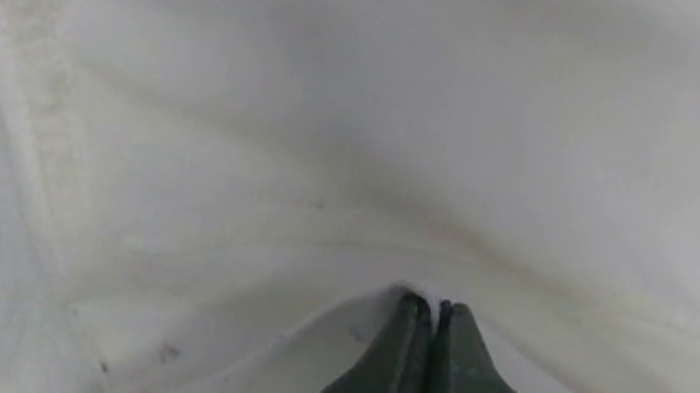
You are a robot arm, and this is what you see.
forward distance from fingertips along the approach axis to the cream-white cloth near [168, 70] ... 3.6 cm
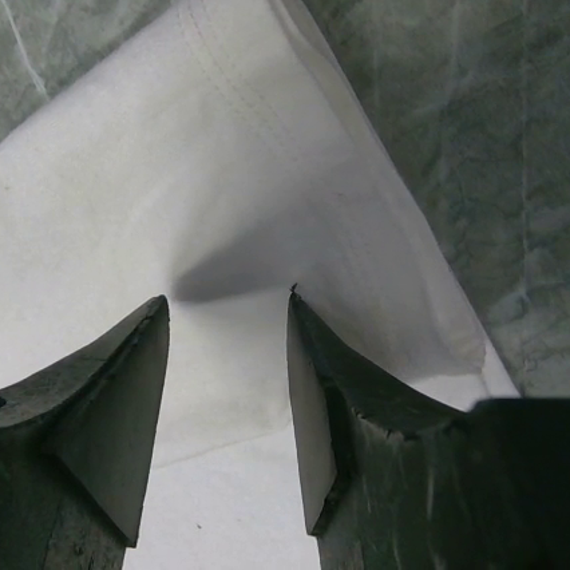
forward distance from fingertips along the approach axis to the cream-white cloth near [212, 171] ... 1.6 cm
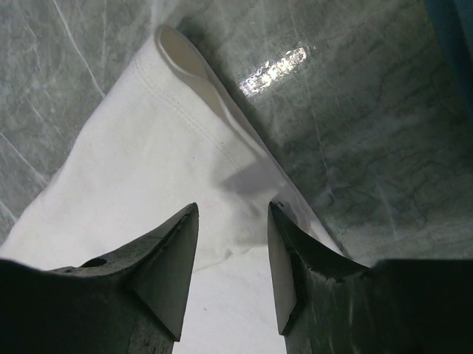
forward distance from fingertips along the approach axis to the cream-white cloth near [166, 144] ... 3.0 cm
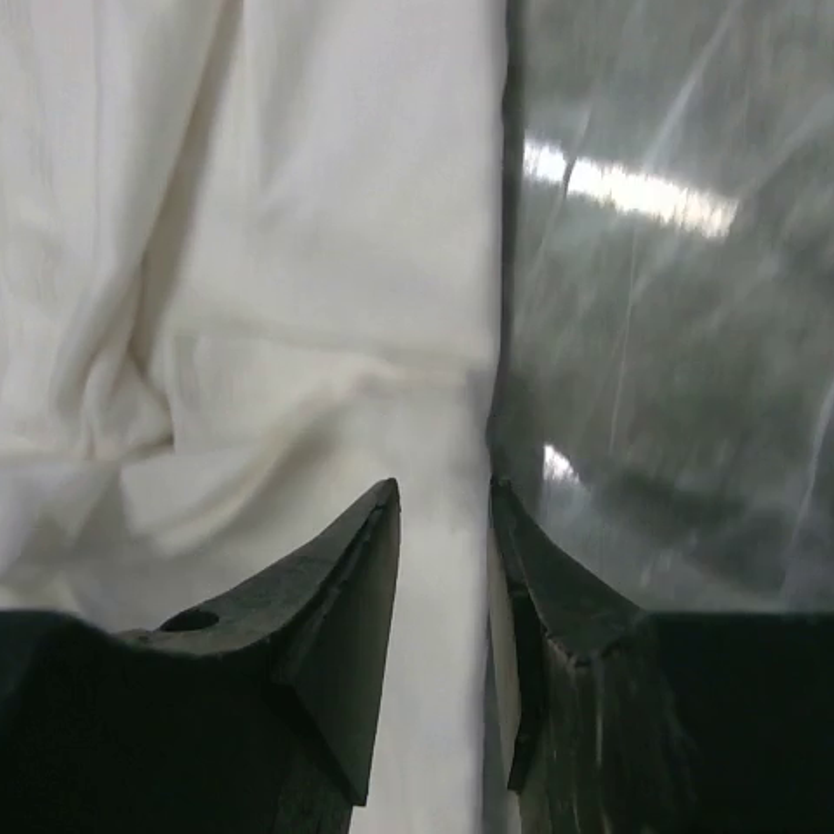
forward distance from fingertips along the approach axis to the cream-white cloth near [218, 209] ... 10.0 cm
